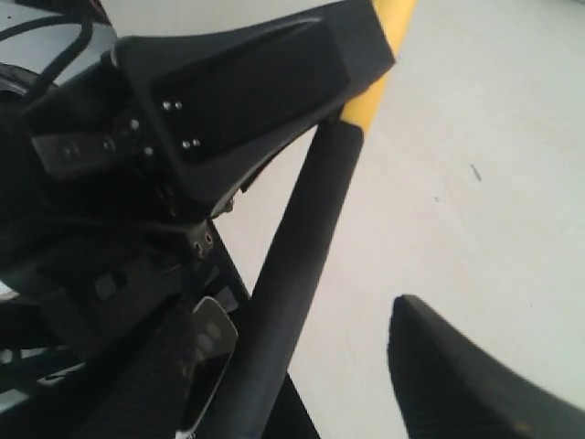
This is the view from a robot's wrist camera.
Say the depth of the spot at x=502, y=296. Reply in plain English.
It's roughly 0.292 m from the lens.

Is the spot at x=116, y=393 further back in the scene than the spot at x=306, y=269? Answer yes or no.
No.

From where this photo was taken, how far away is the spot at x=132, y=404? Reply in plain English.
0.076 m from the camera.

